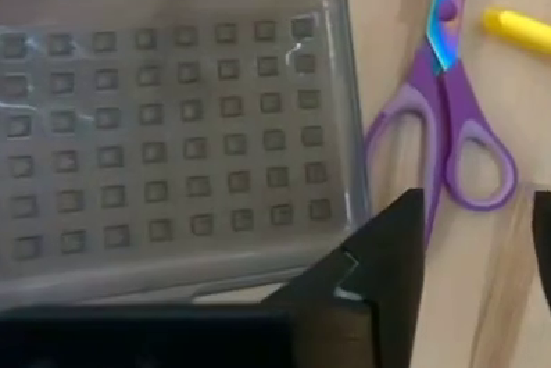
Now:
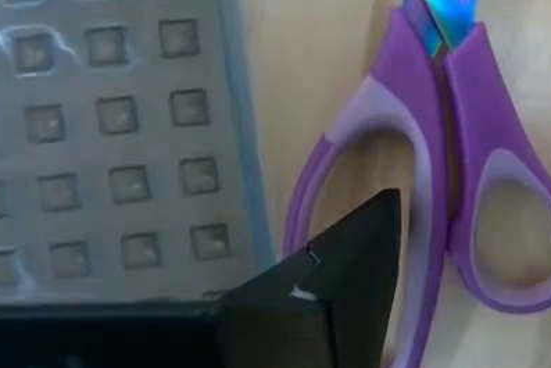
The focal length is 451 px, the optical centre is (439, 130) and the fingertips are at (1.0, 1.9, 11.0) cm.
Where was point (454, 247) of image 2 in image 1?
[447, 174]
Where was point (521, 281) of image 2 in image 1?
[483, 189]
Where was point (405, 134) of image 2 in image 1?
[422, 111]
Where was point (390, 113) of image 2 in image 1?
[415, 101]
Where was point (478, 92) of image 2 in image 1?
[459, 92]
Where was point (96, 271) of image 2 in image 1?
[252, 188]
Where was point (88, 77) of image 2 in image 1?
[256, 82]
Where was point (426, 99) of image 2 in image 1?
[433, 95]
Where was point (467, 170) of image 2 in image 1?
[453, 130]
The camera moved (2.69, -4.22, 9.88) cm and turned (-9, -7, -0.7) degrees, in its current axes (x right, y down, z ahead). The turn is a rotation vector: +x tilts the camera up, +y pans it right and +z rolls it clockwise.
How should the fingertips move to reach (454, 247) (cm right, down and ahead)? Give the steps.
Match in image 1: (447, 174)
Lens distortion: small
Corrected for the turn = (447, 174) rotated by (9, 7, 0.7) degrees = (502, 103)
Parallax in y = 103 − 247 = -144 px
Pixels from centre = 103 − 130 = -27 px
Depth = (focal length × move down − pixels from centre × move ahead) ÷ parallax = (451 × (-4.22) − (-27) × 9.88) ÷ (-144) = (-1903.22 − (-266.76)) ÷ (-144) = -1636.46 ÷ (-144) = 11.4 cm
Right of the camera = (x − centre x) × depth ÷ focal length = (454 − 439) × 11.4 ÷ 451 = 0.4 cm
Down from the camera = (y − centre y) × depth ÷ focal length = (247 − 130) × 11.4 ÷ 451 = 3.0 cm
Offset = (right, down, depth) − fingertips = (0.4, 3.0, 11.4) − (1.0, 1.9, 11.0) = (-0.6, 1.1, 0.4) cm
Between the fingers? maybe
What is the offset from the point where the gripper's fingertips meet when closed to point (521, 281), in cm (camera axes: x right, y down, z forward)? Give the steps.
Match in image 1: (483, 189)
Lens distortion: small
Corrected for the turn = (483, 189) rotated by (9, 7, 0.7) degrees = (539, 119)
Parallax in y = 119 − 281 = -162 px
Pixels from centre = 119 − 130 = -11 px
Depth = (focal length × move down − pixels from centre × move ahead) ÷ parallax = (451 × (-4.22) − (-11) × 9.88) ÷ (-162) = (-1903.22 − (-108.68)) ÷ (-162) = -1794.54 ÷ (-162) = 11.1 cm
Right of the camera = (x − centre x) × depth ÷ focal length = (521 − 439) × 11.1 ÷ 451 = 2.0 cm
Down from the camera = (y − centre y) × depth ÷ focal length = (281 − 130) × 11.1 ÷ 451 = 3.7 cm
Offset = (right, down, depth) − fingertips = (2.0, 3.7, 11.1) − (1.0, 1.9, 11.0) = (1.0, 1.8, 0.1) cm
Between the fingers? maybe
